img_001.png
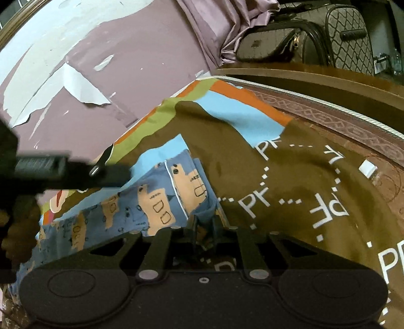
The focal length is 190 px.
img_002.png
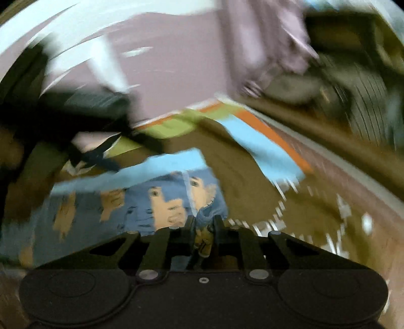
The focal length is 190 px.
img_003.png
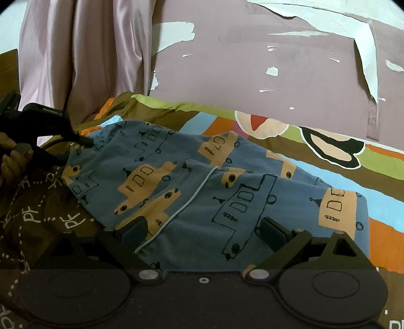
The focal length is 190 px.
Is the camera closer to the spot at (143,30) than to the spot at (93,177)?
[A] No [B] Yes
A
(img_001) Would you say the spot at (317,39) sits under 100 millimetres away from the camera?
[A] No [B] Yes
A
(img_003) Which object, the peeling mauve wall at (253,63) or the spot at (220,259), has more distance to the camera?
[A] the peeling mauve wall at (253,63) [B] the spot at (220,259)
A
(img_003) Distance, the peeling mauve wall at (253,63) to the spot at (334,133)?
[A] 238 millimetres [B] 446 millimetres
A
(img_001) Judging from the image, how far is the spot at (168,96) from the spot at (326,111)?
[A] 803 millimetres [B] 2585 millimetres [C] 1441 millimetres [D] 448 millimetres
D
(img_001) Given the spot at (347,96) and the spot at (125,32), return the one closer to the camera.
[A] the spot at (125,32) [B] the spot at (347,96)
B
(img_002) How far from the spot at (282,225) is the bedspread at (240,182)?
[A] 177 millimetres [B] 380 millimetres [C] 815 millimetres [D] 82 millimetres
D
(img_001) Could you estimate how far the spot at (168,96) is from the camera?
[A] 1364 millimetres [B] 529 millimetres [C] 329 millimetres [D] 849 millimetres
B
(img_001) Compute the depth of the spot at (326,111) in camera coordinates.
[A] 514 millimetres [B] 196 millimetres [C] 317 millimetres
B
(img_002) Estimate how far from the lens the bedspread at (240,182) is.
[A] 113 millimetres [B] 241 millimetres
B
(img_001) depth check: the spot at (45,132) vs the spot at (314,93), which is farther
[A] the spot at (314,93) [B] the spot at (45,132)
B
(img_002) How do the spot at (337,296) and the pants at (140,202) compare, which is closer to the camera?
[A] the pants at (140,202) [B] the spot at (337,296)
B
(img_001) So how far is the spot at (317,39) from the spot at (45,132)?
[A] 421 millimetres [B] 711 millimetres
B
